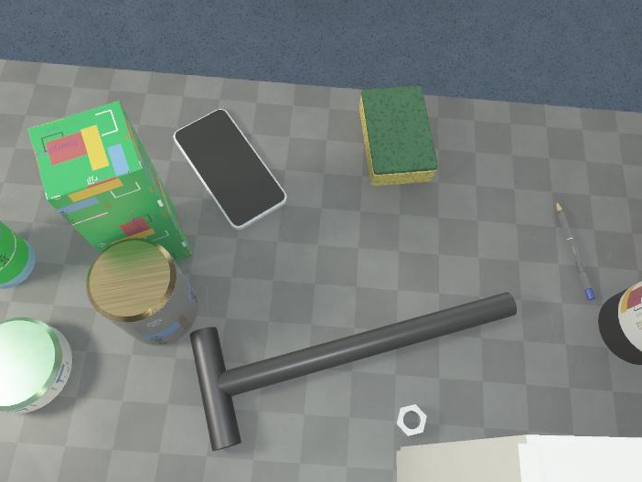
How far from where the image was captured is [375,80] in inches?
62.00

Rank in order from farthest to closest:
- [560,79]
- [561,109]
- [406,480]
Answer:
[560,79]
[561,109]
[406,480]

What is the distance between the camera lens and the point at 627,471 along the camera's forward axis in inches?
8.78

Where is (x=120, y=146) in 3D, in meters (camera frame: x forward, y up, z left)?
(0.416, 0.070, 0.149)

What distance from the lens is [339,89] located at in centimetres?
67.3

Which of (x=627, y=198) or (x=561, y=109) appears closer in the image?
(x=627, y=198)

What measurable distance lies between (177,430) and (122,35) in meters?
1.39

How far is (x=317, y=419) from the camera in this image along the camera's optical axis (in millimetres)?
537

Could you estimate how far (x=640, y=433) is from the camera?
1.769ft

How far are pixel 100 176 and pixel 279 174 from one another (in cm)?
25.2

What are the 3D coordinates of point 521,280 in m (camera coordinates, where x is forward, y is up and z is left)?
(0.592, -0.042, -0.214)

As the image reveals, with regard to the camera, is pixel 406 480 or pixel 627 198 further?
pixel 627 198

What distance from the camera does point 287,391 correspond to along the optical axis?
545mm

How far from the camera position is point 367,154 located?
0.63m

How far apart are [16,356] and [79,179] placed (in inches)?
8.38

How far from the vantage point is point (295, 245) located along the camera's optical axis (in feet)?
1.97

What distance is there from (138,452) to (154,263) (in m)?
0.18

